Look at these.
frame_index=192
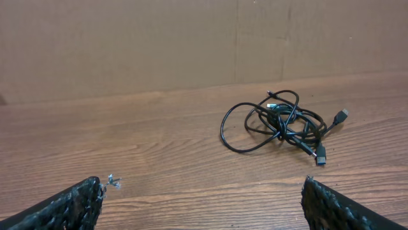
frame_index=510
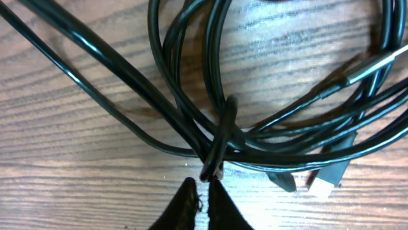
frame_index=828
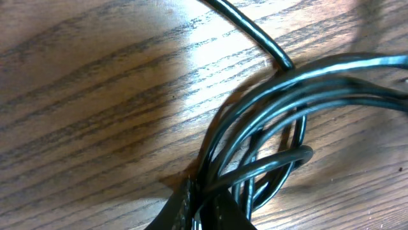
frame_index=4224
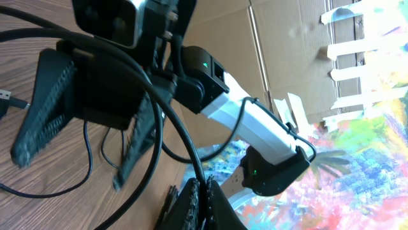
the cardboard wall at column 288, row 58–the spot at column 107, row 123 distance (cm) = 93
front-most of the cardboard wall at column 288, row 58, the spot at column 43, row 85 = spot at column 43, row 85
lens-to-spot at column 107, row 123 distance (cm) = 19
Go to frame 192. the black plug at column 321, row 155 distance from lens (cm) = 33
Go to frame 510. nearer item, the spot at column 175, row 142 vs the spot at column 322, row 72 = spot at column 322, row 72
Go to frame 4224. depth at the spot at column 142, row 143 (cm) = 15
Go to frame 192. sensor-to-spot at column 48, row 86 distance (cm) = 58
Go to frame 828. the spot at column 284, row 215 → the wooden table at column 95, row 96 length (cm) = 12
